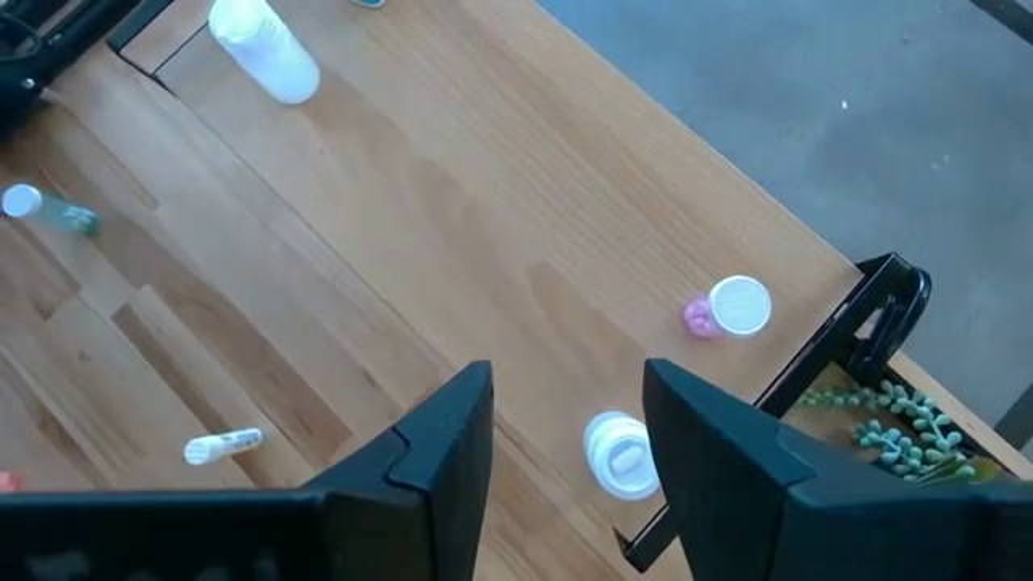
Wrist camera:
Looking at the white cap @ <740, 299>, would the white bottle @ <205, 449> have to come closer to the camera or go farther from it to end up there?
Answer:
Closer.
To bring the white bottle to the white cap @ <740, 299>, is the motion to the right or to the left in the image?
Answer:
Right.
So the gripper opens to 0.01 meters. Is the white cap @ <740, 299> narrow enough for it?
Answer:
Nope.
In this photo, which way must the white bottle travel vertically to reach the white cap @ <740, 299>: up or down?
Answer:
Up.
